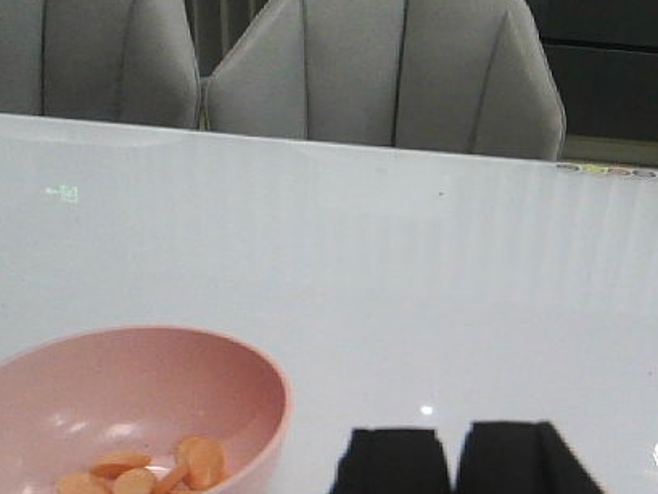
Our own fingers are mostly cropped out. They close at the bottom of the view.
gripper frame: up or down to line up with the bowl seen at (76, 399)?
down
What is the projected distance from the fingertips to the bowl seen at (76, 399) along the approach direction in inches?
8.5 inches
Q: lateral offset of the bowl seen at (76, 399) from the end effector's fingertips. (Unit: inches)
left 6.5 inches
